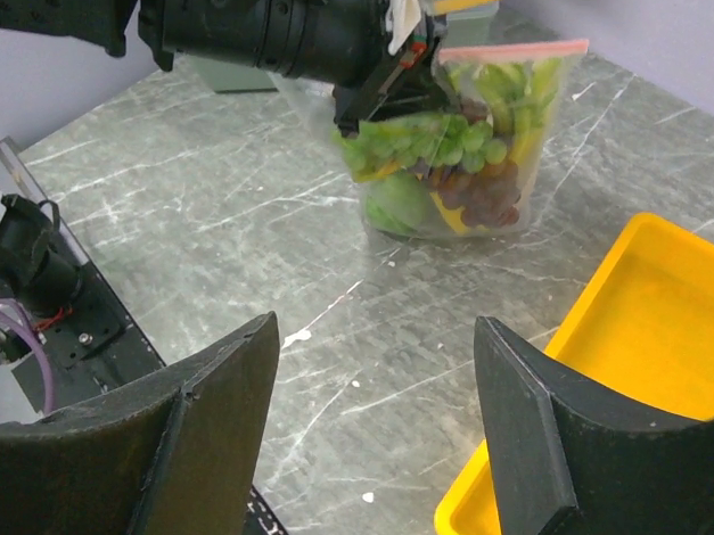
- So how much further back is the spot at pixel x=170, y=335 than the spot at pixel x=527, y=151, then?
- Something like 16 centimetres.
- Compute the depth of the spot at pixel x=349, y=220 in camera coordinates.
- Looks like 60 centimetres.
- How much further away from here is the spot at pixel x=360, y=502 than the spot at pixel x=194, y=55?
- The spot at pixel x=360, y=502 sits 19 centimetres further back.
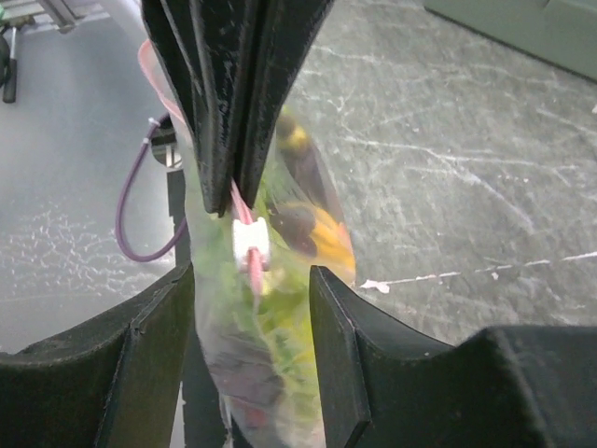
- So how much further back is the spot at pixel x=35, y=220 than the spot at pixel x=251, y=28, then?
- Something like 43 centimetres.
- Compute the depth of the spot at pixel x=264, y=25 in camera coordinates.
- Looks like 11 centimetres.
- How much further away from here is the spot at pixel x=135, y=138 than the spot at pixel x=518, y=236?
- The spot at pixel x=135, y=138 sits 8 centimetres further back.
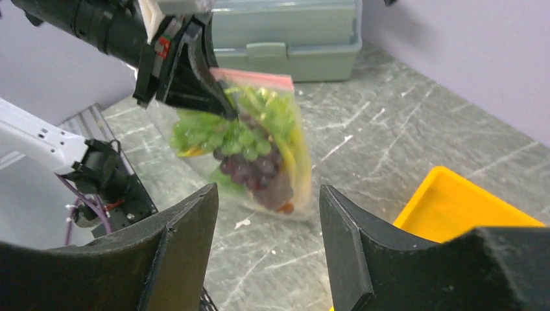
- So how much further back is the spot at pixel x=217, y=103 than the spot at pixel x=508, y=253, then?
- Something like 27 centimetres.
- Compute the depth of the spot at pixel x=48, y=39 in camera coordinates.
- Looks like 61 centimetres.
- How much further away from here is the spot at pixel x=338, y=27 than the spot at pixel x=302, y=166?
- The spot at pixel x=338, y=27 sits 23 centimetres further back.
